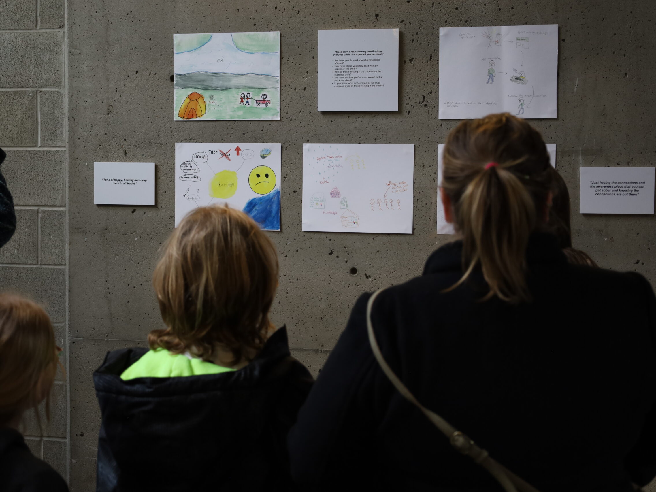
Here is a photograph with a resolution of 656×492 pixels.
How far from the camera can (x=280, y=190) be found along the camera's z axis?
2.49m

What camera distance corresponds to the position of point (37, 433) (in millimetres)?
2722

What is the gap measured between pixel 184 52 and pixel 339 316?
138 cm

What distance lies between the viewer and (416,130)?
2.41 metres

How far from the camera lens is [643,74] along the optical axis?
7.51ft

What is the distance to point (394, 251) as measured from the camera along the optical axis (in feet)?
8.01

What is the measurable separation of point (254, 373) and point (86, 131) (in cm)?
194

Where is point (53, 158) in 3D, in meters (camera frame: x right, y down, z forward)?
(-1.31, -0.42, 2.67)

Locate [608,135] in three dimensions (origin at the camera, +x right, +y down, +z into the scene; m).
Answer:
(1.16, -0.46, 2.31)

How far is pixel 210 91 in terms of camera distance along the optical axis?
2510 mm

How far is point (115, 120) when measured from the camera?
2.59 m

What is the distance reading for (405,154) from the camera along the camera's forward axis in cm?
241

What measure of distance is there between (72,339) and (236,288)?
181cm

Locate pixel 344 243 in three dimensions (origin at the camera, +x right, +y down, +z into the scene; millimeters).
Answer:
(72, -10, 2469)

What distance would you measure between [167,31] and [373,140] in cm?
107

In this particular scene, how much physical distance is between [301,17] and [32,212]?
1.57 meters

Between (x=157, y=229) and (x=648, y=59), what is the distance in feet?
7.30

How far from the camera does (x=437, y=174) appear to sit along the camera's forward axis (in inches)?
95.2
